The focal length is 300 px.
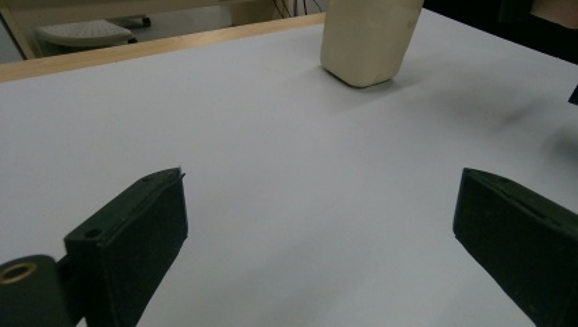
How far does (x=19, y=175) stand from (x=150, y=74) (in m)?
0.167

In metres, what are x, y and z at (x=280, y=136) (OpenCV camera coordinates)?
(-0.008, -0.025, 0.272)

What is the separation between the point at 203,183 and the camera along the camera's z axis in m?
0.225

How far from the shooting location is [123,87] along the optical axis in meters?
0.309

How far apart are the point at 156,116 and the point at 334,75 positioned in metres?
0.213

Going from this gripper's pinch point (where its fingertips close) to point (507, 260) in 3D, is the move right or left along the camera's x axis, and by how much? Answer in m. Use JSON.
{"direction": "right", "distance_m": 0.046}

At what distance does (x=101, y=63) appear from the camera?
1.250 feet

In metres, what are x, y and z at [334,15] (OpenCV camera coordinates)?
(0.049, -0.161, 0.321)

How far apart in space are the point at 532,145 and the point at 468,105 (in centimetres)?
7.7

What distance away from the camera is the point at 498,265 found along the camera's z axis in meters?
0.077

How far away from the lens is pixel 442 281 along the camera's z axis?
183mm

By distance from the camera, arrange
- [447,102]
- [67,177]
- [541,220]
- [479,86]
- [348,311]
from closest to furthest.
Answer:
[541,220] < [348,311] < [67,177] < [447,102] < [479,86]

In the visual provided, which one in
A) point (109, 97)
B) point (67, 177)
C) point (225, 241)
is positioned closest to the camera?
point (225, 241)

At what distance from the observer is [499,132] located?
308mm

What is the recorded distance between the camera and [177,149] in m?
0.249

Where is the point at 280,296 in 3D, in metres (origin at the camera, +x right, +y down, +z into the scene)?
(-0.005, 0.076, 0.168)

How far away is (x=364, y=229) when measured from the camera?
0.206 m

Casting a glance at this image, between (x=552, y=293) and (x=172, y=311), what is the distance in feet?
0.526

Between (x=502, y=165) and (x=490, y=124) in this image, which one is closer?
(x=502, y=165)

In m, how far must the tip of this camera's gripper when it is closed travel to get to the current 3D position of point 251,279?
0.091

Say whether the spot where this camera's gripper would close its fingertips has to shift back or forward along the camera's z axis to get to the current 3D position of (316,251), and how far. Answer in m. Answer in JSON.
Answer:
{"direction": "forward", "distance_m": 0.078}

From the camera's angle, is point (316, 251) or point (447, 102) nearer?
point (316, 251)

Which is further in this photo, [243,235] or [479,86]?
[479,86]

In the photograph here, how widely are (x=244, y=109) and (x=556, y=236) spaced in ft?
0.880

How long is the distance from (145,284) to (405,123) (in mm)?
291

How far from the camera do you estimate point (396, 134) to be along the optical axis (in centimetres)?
29.1

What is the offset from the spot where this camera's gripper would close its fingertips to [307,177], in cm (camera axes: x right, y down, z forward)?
(0.5, 0.4, 12.4)
